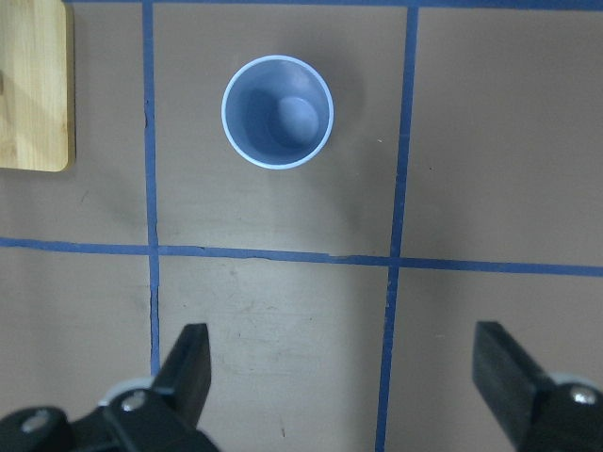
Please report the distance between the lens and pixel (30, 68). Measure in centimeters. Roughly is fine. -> 41 centimeters.
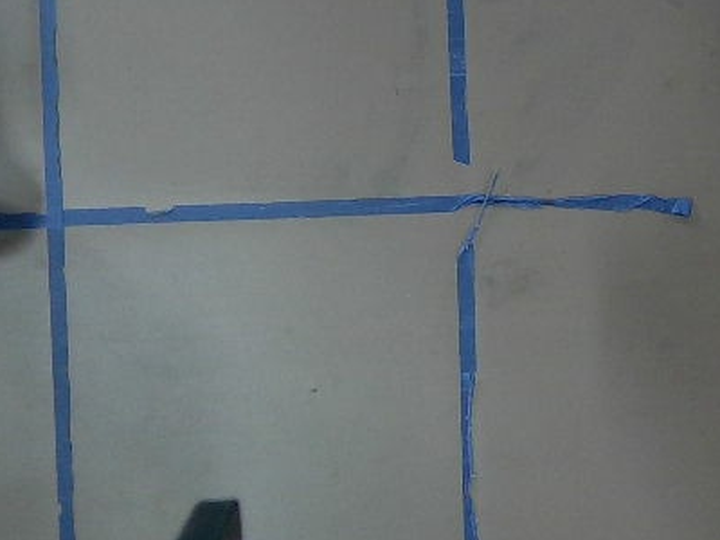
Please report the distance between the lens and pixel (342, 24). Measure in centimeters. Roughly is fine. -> 49 centimeters.
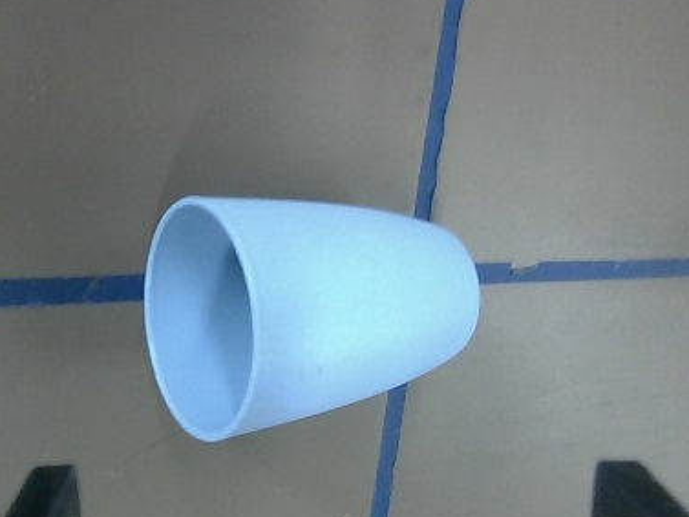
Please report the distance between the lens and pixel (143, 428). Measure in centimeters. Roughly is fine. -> 32 centimeters.
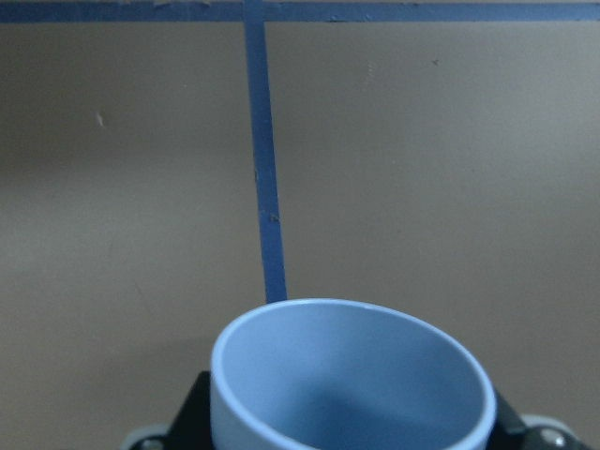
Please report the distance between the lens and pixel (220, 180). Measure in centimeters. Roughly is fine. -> 21 centimeters.
